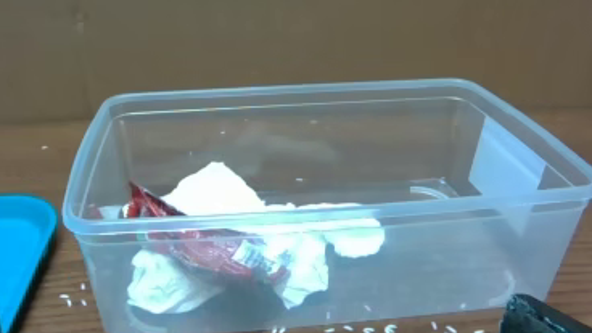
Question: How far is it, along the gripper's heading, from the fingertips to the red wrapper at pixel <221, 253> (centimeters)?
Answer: 16.8 cm

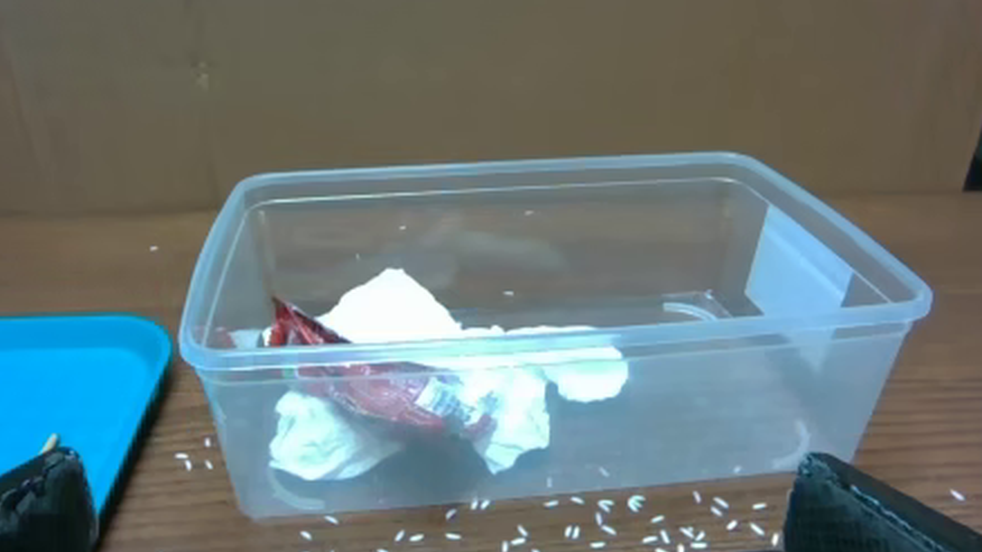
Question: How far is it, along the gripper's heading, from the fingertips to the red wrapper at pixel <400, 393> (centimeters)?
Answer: 16.7 cm

